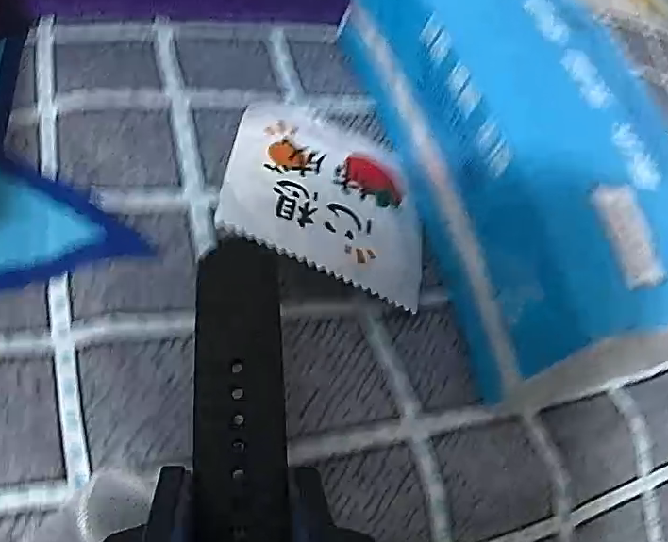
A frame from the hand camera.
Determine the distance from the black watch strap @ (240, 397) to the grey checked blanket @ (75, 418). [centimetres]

4.0 centimetres

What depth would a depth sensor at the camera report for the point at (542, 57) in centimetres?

16.0 centimetres

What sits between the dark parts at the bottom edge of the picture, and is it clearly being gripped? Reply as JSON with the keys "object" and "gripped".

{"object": "black strap with a row of small holes", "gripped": "unclear"}

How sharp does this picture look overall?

Somewhat soft and blurry

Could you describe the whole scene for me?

A small white packet with a zigzag edge, Chinese characters and colourful little drawings lies on a grey cloth with a pale checked pattern. A black strap with a row of holes reaches up towards it from the bottom, and a bright blue package lies to the right. Part of a pointed blue shape shows at the left edge.

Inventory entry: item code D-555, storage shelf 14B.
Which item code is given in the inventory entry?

D-555

